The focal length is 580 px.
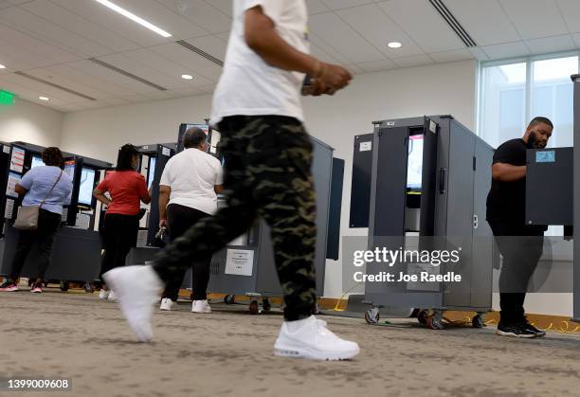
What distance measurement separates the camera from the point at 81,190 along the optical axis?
6707mm

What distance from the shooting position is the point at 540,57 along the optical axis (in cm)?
699

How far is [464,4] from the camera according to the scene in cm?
588

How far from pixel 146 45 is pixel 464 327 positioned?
5.34m

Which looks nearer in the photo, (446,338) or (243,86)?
(243,86)

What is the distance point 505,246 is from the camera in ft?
11.9

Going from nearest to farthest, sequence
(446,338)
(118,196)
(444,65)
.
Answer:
(446,338) < (118,196) < (444,65)

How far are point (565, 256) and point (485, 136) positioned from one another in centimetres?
170

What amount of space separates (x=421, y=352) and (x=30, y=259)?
4.96 meters

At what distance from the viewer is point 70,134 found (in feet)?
36.2

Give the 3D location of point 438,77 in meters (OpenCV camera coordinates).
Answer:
(1.90, -1.56, 7.47)

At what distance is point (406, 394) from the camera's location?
4.12ft

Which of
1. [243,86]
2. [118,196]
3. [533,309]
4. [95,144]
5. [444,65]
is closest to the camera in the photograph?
[243,86]

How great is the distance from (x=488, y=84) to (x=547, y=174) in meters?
4.31

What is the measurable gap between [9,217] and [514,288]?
4.74m

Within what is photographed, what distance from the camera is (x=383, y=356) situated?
76.1 inches

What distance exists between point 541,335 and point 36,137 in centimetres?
958

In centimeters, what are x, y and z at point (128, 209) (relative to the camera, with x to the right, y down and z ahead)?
(-131, 9, 471)

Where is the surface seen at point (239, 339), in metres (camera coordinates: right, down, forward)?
(-0.19, 0.53, 2.19)

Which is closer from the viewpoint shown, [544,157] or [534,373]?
[534,373]

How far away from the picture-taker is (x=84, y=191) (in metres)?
6.74

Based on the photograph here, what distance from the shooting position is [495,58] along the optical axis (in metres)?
7.19

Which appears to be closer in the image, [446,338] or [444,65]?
[446,338]
